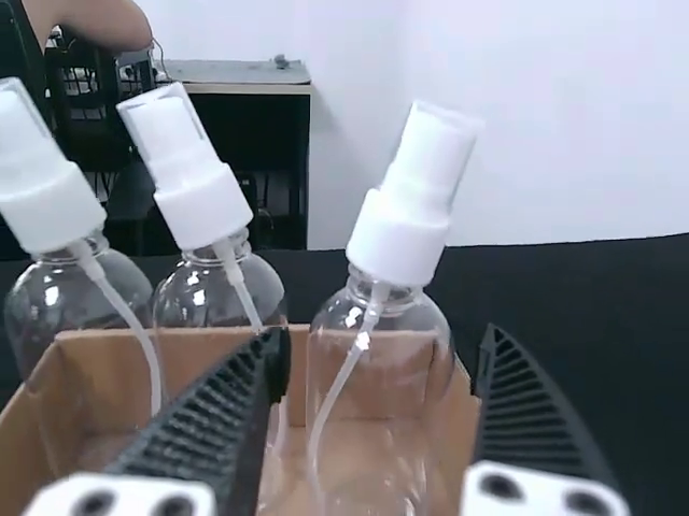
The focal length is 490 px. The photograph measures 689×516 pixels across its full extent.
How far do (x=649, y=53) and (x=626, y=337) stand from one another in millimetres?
487

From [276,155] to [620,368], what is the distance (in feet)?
4.993

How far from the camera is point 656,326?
0.289 m

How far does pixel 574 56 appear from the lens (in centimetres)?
72.3

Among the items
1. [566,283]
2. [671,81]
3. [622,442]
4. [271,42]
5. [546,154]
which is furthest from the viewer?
[271,42]

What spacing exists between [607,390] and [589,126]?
0.583 m

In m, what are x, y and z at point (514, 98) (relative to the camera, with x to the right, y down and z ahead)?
(0.310, -0.275, 0.868)

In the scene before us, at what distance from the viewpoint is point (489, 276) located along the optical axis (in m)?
0.330

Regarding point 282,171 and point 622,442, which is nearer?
point 622,442

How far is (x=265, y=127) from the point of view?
1629mm

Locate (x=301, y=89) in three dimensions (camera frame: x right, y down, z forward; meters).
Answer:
(-0.115, -0.523, 1.559)

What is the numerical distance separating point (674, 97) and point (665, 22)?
0.089m

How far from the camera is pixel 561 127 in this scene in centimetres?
77.0

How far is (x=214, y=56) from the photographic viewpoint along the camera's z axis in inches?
64.91

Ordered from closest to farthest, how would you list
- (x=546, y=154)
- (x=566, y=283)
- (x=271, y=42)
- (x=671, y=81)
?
(x=566, y=283)
(x=671, y=81)
(x=546, y=154)
(x=271, y=42)

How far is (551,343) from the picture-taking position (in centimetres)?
27.4

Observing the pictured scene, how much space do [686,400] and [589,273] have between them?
0.113 meters

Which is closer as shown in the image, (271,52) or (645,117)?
(645,117)

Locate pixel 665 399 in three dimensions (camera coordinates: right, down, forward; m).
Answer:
(0.160, 0.071, 0.240)

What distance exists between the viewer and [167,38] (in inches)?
64.73

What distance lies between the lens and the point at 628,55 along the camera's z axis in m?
0.632

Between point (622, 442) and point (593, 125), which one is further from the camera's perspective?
point (593, 125)

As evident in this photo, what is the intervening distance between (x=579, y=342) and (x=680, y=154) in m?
0.442
